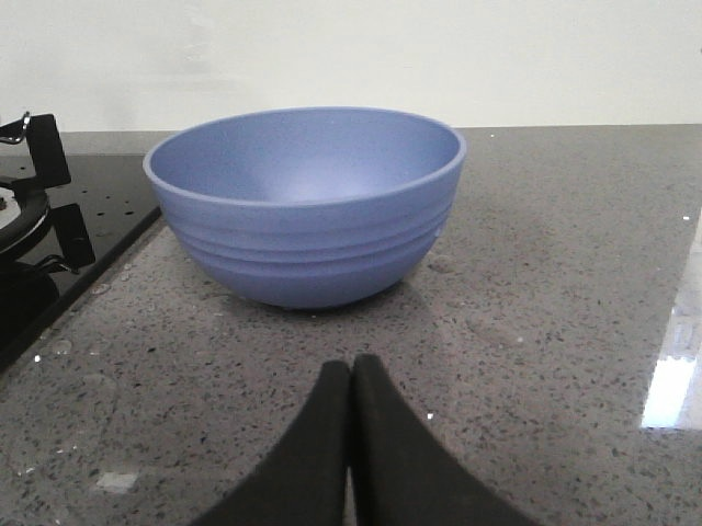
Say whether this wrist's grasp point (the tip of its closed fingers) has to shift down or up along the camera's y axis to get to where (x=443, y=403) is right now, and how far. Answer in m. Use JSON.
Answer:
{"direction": "down", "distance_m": 0.026}

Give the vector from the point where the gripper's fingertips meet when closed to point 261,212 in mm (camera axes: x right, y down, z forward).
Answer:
(-34, -46, 76)

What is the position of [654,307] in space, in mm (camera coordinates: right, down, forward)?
(142, 26, 256)

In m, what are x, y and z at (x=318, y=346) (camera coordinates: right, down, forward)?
(-0.016, 0.042, 0.238)

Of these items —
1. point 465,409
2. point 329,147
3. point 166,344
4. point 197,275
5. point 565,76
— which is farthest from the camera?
point 565,76

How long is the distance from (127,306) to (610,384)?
22.5cm

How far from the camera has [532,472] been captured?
177 mm

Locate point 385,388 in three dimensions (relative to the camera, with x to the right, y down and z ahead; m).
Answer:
(0.005, 0.025, 0.097)

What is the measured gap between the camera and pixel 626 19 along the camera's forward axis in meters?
0.501

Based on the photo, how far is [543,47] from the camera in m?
0.517

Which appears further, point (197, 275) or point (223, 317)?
point (197, 275)

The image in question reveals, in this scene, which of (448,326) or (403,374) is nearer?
(403,374)

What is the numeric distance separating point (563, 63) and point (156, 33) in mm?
400

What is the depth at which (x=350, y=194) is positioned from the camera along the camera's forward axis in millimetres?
328

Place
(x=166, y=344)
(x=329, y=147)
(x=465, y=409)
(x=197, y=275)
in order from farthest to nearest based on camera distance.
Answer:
(x=329, y=147), (x=197, y=275), (x=166, y=344), (x=465, y=409)

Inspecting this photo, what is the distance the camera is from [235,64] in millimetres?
546

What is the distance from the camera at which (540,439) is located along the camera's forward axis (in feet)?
0.618

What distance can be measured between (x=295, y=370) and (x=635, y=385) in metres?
0.135

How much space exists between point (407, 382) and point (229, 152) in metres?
0.166

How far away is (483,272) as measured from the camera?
28.9 cm

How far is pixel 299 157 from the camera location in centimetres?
32.4

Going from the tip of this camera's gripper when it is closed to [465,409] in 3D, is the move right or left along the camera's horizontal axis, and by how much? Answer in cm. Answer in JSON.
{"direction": "right", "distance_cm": 4.1}

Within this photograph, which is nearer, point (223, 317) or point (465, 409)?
point (465, 409)

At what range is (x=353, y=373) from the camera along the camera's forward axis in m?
0.105

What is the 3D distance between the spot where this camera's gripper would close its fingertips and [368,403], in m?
0.027

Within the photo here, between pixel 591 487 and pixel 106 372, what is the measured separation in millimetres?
190

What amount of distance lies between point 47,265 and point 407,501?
0.973 ft
